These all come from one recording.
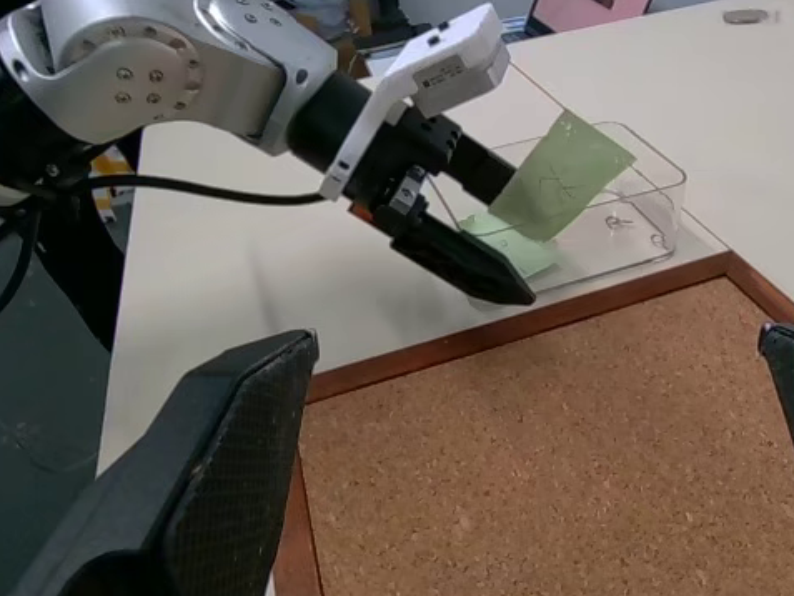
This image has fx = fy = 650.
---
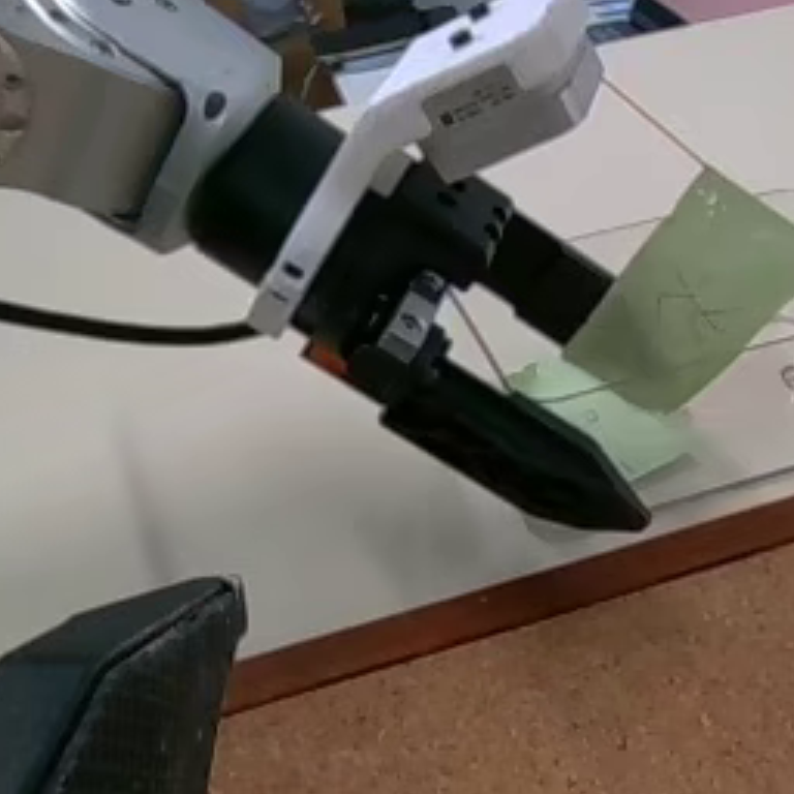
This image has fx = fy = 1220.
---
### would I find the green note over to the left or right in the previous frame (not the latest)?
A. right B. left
A

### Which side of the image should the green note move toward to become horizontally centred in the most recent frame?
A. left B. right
A

